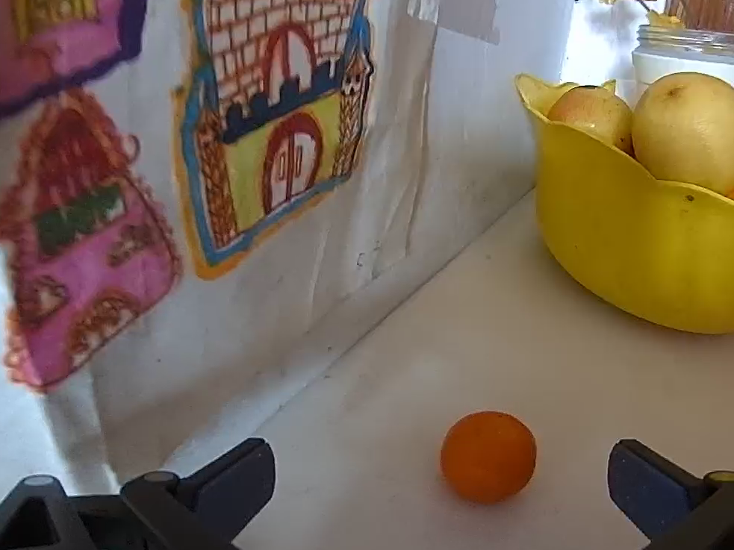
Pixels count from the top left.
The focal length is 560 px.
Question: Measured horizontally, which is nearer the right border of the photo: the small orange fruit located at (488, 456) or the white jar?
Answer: the white jar

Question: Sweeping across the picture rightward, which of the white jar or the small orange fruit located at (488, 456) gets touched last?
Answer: the white jar

